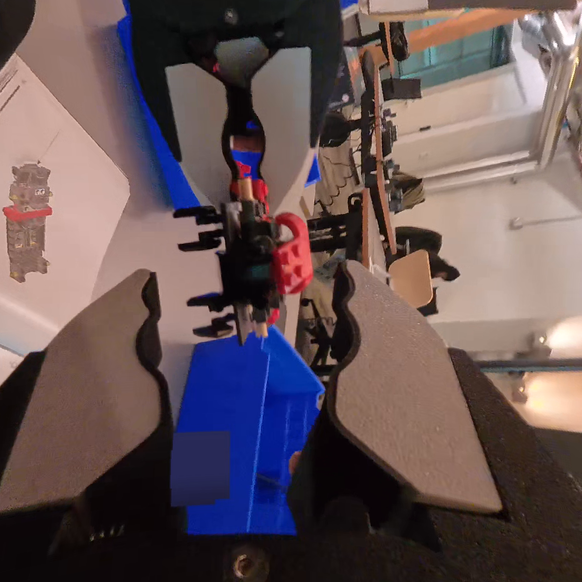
**Question:** Give me the range from the camera to point (258, 135).
A) 46.1 cm
B) 21.7 cm
C) 10.2 cm
D) 98.2 cm
**Answer:** B

**Question:** Of point (98, 389) and point (574, 5), which has the smaller depth?
A) point (574, 5)
B) point (98, 389)
**Answer:** B

**Question:** Of point (446, 286) and point (229, 276), which one is farther from the camera?
A) point (446, 286)
B) point (229, 276)
**Answer:** A

**Question:** Please compare point (546, 211) and point (344, 447) and say which is nearer to the camera.
A) point (344, 447)
B) point (546, 211)
**Answer:** A

**Question:** How long would a straight line from point (258, 135) to point (446, 286) be?
A) 374.7 cm
B) 538.5 cm
**Answer:** B

